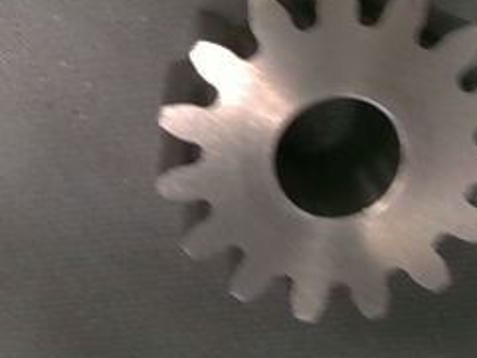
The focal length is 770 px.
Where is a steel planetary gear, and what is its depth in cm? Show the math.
Location: (371, 68)
Endpoints: (275, 0), (394, 272)
Apparent size = √((394 - 275)² + (272 - 0)²) = 297 px
True size ≈ 3.6 cm
Distance from the camera = focal length × true size / apparent size = 770 × 3.6 / 297 = 9.3 cm
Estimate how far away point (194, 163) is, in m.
0.098
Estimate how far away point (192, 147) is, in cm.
10.2
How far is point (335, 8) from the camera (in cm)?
9.0
